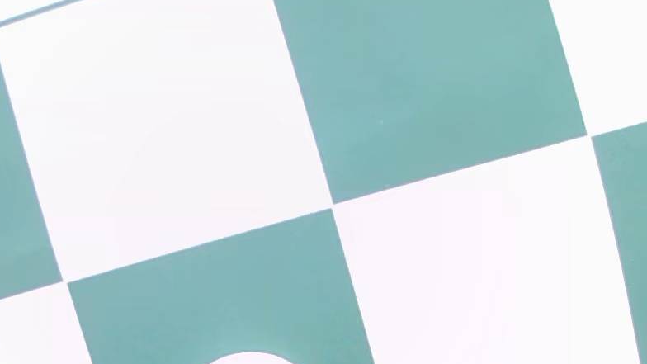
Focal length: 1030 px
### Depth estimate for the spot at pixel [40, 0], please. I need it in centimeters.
13.4 cm

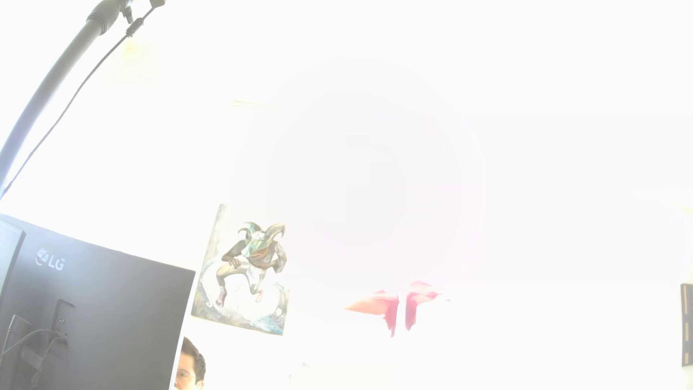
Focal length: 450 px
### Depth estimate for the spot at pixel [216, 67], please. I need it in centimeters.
122.2 cm

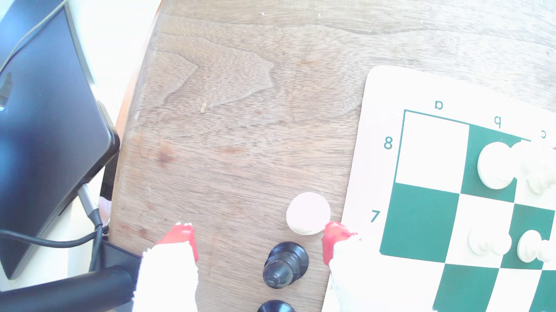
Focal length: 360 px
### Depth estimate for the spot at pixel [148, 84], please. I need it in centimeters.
19.4 cm

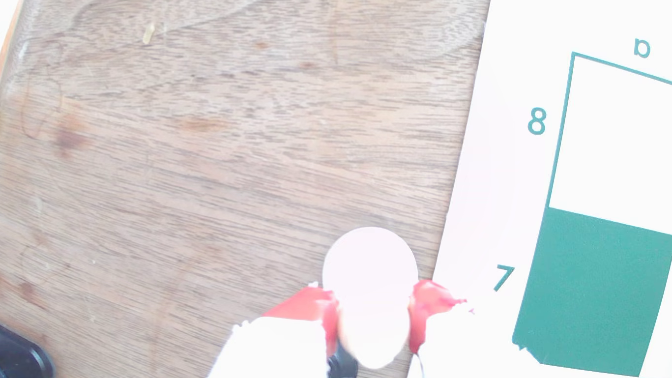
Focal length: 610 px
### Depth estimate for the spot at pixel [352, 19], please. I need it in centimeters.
13.9 cm

